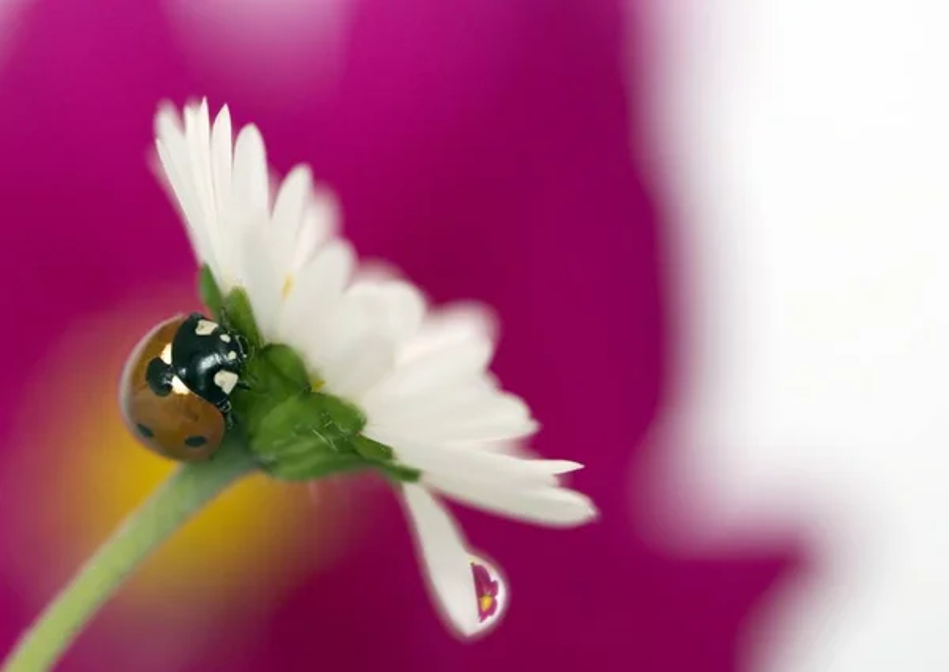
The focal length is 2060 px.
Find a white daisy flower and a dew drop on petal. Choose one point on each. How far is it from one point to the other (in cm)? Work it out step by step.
White daisy flower: pixel (369, 353), depth ≈ 7.2 cm
Dew drop on petal: pixel (489, 592), depth ≈ 7.8 cm
Difference in the image plane ≈ 1.0 cm
Depth difference = 7.8 - 7.2 = 0.6 cm
Straight-line distance = √(difference in the image plane² + depth difference²) = √(1.0² + 0.6²) = 1.2 cm
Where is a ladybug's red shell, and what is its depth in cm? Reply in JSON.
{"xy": [168, 411], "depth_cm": 7.5}
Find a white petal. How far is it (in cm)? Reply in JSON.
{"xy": [476, 464], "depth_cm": 7.1}
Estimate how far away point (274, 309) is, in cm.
7.5
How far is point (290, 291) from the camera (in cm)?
7.4
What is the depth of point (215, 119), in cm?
7.6
